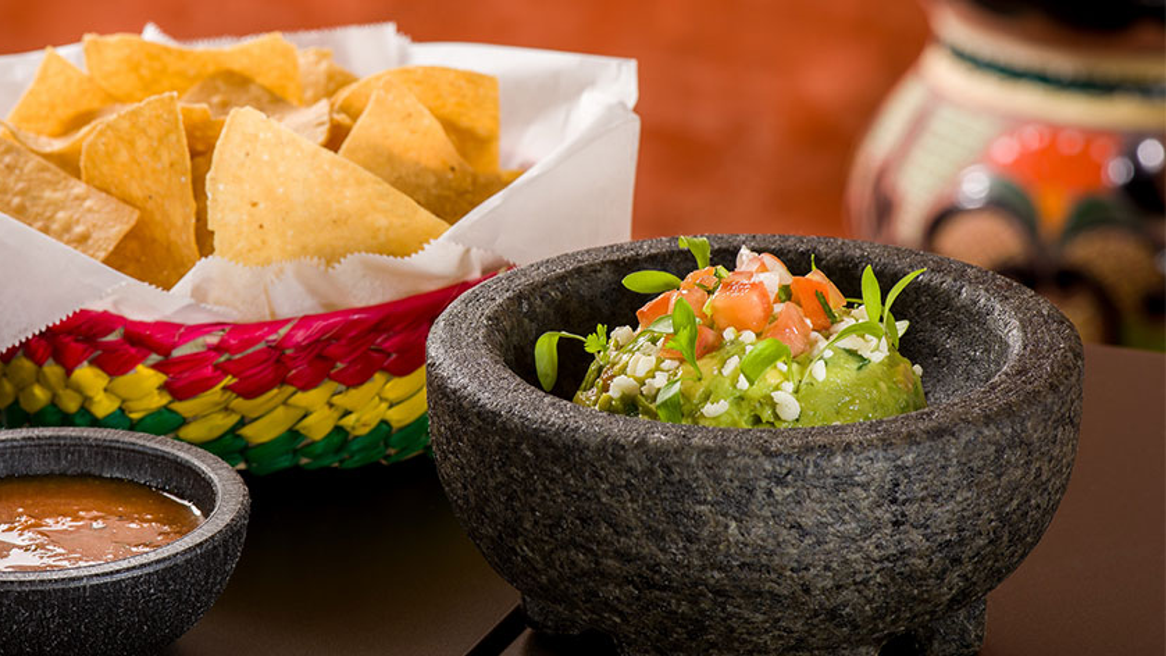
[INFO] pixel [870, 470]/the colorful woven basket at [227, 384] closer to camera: pixel [870, 470]
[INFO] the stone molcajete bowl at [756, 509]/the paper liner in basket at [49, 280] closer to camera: the stone molcajete bowl
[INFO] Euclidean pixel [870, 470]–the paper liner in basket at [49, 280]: 28 cm
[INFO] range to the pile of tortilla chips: 80 cm
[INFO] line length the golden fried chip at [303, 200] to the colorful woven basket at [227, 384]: 7 cm
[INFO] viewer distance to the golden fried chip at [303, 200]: 81 cm
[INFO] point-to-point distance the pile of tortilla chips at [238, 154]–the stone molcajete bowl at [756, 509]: 25 cm
